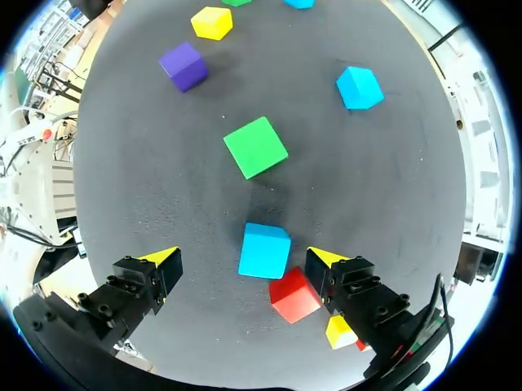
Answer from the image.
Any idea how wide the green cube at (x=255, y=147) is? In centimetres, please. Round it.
3 cm
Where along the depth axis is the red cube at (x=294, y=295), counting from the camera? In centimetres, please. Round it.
10 cm
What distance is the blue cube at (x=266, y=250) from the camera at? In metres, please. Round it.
0.10 m
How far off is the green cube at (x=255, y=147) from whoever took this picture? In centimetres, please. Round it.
10 cm
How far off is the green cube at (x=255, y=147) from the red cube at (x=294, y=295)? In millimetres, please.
101 mm
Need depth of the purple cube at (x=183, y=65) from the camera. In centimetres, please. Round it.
10 cm
